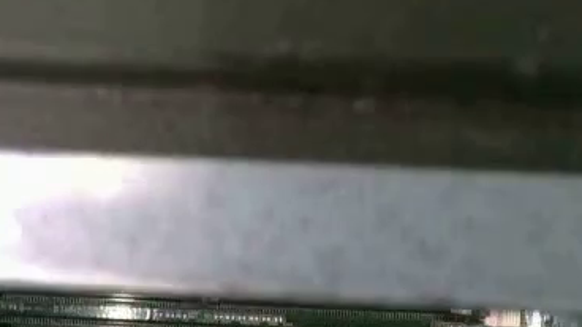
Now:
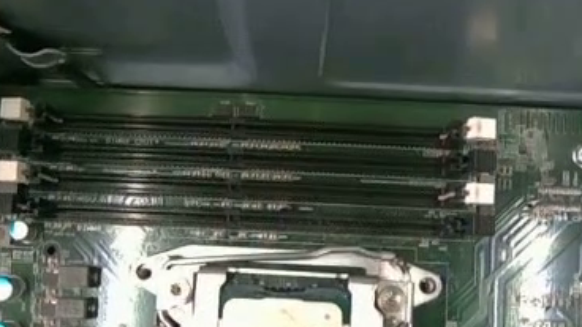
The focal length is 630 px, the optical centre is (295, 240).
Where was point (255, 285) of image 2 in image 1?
out of view
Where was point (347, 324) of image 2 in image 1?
out of view
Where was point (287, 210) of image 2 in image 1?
out of view
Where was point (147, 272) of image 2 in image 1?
out of view
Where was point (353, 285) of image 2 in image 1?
out of view
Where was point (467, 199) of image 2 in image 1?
out of view
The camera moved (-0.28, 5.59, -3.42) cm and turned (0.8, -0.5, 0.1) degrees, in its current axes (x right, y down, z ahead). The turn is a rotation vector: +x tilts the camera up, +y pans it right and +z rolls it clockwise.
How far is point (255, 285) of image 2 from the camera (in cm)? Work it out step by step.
In image 1: out of view, so can't triangulate
Depth by eye ≈ 20.6 cm
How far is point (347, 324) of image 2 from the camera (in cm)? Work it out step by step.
In image 1: out of view, so can't triangulate
Depth by eye ≈ 20.2 cm
